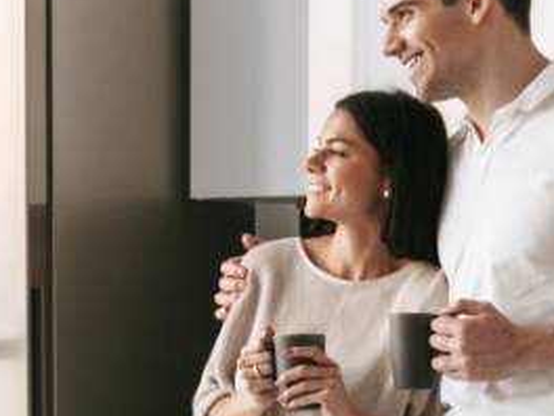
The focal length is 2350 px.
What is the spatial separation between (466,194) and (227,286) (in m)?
0.40

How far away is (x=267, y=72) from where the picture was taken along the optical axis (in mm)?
3820

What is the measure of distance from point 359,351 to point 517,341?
394 millimetres

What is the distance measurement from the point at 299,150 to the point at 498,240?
32.4 inches

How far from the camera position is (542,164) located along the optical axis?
118 inches

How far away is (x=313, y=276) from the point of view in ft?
11.0

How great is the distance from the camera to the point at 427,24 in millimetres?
3113

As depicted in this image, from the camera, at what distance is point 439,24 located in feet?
10.2

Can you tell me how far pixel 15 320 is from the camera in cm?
363

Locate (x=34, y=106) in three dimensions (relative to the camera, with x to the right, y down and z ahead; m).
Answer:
(-0.38, -0.16, 3.65)

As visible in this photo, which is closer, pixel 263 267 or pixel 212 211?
pixel 263 267

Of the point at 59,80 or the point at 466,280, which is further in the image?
the point at 59,80

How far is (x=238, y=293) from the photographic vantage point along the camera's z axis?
3.36 meters

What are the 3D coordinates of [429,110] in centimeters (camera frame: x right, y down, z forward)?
(21, -14, 335)

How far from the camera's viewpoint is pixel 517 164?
303cm

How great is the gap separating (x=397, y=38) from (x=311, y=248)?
38 cm

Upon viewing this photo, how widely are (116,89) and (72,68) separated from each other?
11 centimetres

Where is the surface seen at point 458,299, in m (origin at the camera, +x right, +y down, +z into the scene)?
(0.23, 0.12, 3.09)

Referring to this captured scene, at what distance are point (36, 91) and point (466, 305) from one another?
1000 mm

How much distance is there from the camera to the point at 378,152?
10.9 feet

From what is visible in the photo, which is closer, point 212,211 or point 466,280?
point 466,280
